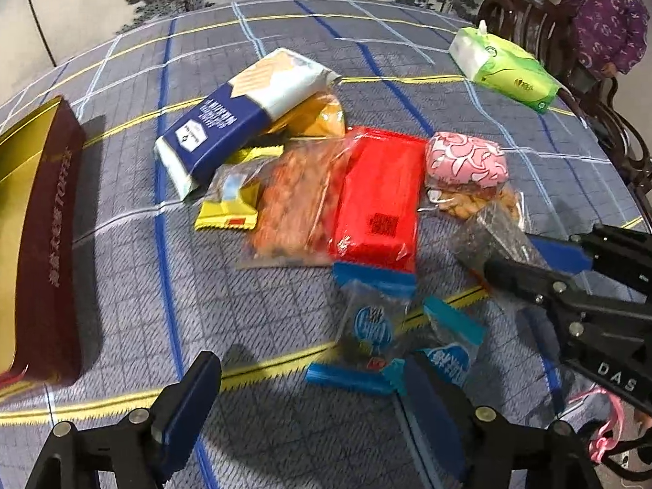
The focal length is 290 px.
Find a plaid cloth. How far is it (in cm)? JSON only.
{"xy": [319, 480], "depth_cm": 11.5}
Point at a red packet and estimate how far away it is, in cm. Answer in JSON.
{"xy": [377, 221], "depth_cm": 15.3}
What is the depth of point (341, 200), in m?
0.158
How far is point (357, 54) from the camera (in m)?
0.246
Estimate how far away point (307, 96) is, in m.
0.159
